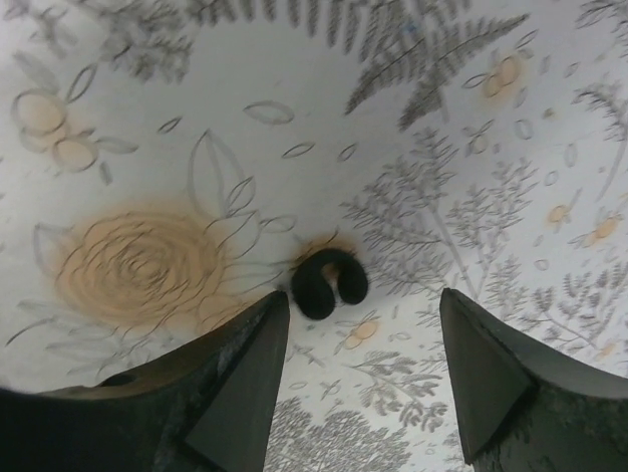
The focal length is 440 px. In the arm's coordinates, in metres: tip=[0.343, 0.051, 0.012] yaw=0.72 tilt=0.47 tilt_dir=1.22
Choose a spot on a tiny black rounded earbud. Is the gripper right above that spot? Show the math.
Tiny black rounded earbud: at (312, 292)
Spot straight below the gripper: (351, 279)
Gap right in the image ≈ -0.016 m
Gap up in the image ≈ 0.000 m
Image right, in the arm's axes = (cos(yaw), sin(yaw)) = (cos(0.72), sin(0.72)) = (0.752, 0.659)
Image up, in the arm's axes = (-sin(yaw), cos(yaw)) = (-0.659, 0.752)
Move = gap right * image right + gap up * image up = -0.016 * (0.752, 0.659) + 0.000 * (-0.659, 0.752) = (-0.012, -0.011) m
Target = tip + move = (0.343, 0.051) + (-0.012, -0.011) = (0.331, 0.040) m
Length of the move = sqrt((-0.012)^2 + (-0.011)^2) = 0.016 m
Lined up (within 0.02 m)? 0.016 < 0.02, so yes
